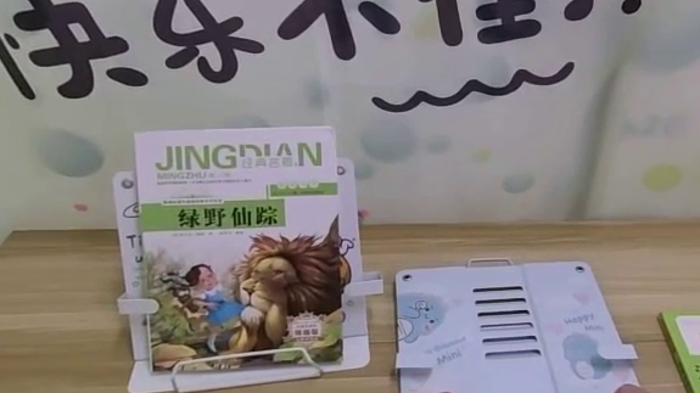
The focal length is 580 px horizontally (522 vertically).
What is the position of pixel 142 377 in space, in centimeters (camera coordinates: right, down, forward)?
(-17.7, 17.3, 56.2)

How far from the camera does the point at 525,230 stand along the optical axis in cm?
68.6

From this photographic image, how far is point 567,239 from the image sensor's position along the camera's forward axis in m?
0.665

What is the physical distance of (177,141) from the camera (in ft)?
1.722

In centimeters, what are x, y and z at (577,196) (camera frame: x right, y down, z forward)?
(27.3, 0.2, 67.0)

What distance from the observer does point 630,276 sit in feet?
1.968

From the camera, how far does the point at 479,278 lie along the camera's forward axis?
610mm

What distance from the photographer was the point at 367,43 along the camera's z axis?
1.782 ft

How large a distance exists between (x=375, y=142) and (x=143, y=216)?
0.760ft

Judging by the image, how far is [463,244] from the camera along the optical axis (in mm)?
668

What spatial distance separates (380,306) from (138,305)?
218 millimetres

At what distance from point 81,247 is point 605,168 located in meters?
0.609

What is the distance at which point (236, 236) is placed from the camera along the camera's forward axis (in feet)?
1.762

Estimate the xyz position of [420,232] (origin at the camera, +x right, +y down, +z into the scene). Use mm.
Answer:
(84, 47, 690)

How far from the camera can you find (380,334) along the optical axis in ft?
1.884
